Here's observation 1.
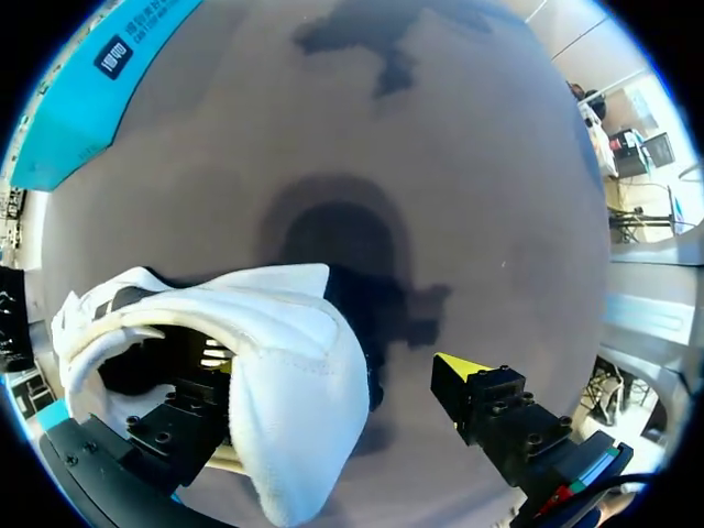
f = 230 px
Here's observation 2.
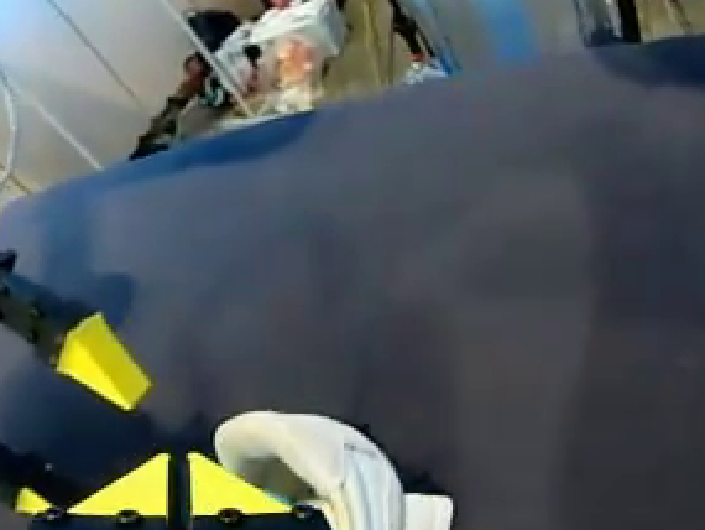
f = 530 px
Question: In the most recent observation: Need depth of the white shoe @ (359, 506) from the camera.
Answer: Roughly 180 millimetres

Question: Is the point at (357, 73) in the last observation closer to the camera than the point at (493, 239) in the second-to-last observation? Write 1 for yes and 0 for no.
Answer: 0

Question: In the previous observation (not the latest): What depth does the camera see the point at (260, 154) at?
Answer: Roughly 141 millimetres

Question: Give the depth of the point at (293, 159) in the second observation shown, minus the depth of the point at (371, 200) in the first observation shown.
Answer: 351 millimetres

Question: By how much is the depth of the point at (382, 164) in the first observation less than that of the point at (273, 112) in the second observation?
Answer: 2050 millimetres

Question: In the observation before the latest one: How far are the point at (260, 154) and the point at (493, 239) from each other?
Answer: Roughly 182 millimetres

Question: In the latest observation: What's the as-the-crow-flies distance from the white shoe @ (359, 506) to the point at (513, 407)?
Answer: Roughly 121 millimetres

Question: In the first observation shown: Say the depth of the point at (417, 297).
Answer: Roughly 150 millimetres

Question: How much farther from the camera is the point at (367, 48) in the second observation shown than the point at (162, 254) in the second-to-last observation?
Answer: 2098 millimetres

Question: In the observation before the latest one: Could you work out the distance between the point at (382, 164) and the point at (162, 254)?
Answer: Roughly 180 millimetres

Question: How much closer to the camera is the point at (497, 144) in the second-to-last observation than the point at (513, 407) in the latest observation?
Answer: 117 millimetres

